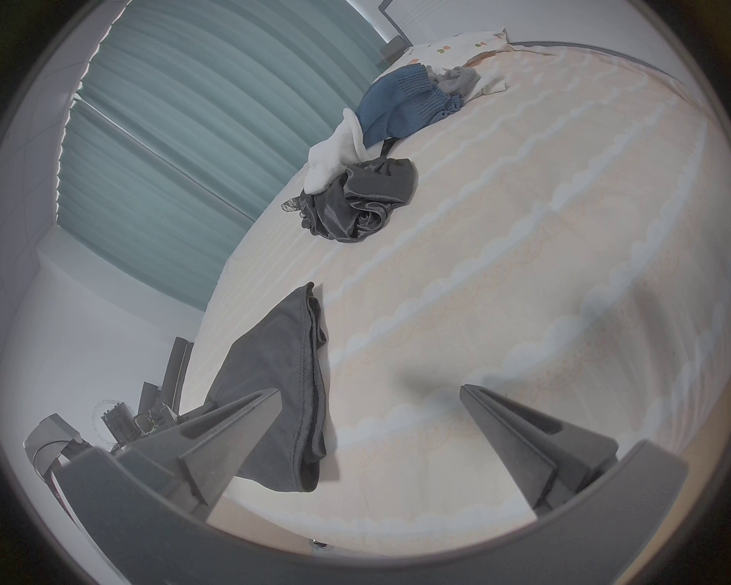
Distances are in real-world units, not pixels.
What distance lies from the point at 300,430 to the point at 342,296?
145 millimetres

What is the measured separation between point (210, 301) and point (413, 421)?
1443 millimetres

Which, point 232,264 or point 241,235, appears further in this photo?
point 241,235

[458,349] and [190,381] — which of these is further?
[190,381]

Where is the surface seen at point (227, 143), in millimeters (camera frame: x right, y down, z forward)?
(-1011, -1095, 1039)

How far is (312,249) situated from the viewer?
13.45 inches

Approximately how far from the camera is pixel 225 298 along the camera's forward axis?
2.436 feet

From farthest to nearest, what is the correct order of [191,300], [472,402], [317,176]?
[191,300]
[317,176]
[472,402]

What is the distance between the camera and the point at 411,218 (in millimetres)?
209

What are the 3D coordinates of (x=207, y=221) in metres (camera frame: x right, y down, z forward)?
(-1.424, -0.642, 1.428)

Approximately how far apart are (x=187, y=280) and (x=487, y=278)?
268.2 cm

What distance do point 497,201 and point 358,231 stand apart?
0.161 meters

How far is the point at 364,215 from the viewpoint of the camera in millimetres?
241

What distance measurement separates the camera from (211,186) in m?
1.227

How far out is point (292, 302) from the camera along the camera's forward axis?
255mm

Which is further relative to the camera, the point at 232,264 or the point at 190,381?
the point at 232,264

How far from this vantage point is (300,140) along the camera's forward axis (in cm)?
118.5

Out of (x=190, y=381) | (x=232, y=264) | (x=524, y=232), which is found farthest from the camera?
(x=232, y=264)

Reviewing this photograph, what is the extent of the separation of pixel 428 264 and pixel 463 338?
0.238 feet

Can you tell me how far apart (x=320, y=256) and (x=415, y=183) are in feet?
0.580

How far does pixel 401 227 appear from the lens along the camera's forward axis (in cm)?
21.3

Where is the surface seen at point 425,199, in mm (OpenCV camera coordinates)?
(69, -107, 208)

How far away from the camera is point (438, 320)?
0.140 meters
